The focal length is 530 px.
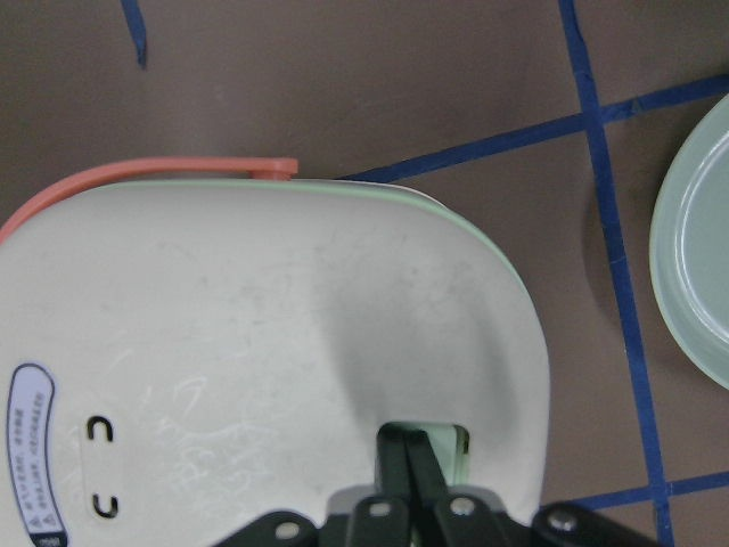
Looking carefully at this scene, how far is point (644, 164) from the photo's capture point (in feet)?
0.999

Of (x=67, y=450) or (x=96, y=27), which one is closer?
(x=67, y=450)

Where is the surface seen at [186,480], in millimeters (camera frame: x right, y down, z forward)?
(-55, 63, 157)

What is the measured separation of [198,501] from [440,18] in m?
0.271

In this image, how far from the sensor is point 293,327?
0.494ft

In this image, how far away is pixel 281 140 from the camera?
319 millimetres

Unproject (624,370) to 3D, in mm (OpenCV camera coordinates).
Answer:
(158, 63, 328)

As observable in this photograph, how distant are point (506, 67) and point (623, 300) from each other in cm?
15.5

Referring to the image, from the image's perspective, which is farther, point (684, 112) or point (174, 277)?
point (684, 112)

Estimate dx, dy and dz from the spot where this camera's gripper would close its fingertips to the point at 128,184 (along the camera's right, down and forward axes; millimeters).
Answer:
(-86, -87, 4)

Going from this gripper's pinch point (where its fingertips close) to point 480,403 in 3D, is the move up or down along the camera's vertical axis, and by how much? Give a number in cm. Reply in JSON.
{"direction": "up", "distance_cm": 2.1}

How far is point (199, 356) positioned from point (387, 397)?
0.056 metres

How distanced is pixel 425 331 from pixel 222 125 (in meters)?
0.227

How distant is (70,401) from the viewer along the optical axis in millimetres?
156

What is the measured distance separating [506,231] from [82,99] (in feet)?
0.895

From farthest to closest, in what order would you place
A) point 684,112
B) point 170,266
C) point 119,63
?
point 119,63 > point 684,112 > point 170,266

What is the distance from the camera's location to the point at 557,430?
0.339 metres

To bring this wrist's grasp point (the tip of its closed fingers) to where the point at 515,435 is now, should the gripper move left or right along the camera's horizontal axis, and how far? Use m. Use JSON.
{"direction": "right", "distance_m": 0.031}

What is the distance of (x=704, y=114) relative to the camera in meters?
0.297

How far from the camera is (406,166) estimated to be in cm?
31.6

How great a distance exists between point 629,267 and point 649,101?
9.5 centimetres

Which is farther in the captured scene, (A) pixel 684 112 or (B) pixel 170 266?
(A) pixel 684 112

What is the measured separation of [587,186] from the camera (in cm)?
30.9

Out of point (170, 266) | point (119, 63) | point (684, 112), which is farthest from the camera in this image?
point (119, 63)

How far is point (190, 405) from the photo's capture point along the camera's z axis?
6.06 inches

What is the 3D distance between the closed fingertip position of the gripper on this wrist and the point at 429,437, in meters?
0.012

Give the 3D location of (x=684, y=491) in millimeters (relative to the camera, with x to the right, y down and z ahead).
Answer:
(203, 144, 340)
